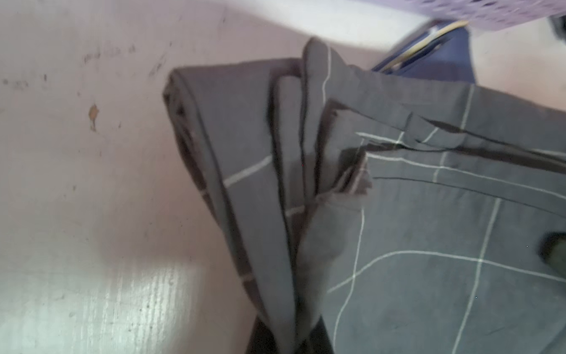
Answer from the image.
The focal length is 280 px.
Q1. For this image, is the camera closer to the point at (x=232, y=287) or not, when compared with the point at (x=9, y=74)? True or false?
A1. false

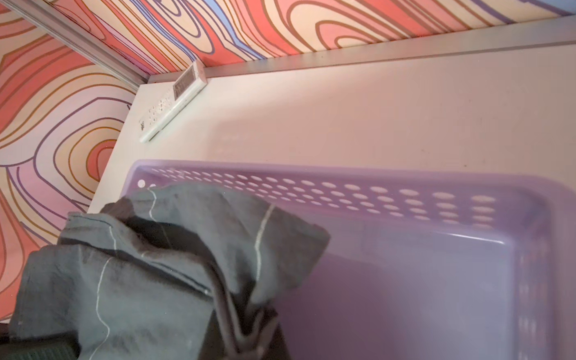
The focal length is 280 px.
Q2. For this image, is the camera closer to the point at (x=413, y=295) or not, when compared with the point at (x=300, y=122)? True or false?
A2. true

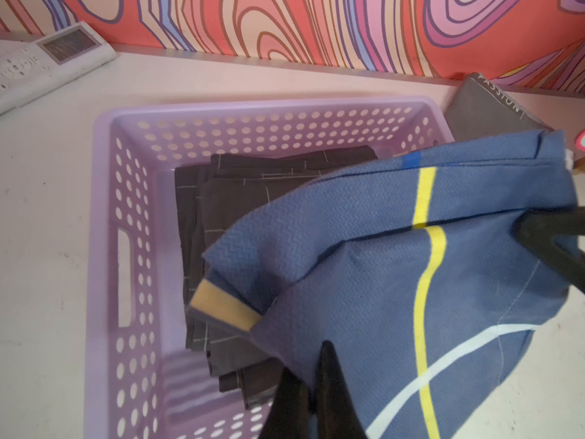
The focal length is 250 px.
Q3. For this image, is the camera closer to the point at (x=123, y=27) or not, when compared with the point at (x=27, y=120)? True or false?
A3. false

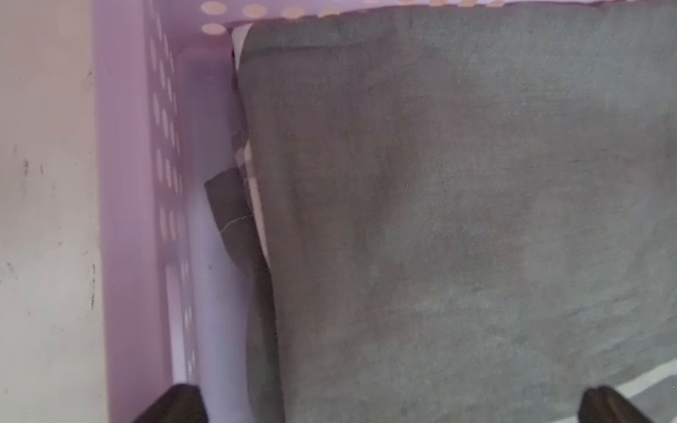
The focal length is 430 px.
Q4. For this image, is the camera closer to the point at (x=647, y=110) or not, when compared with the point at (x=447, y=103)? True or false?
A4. false

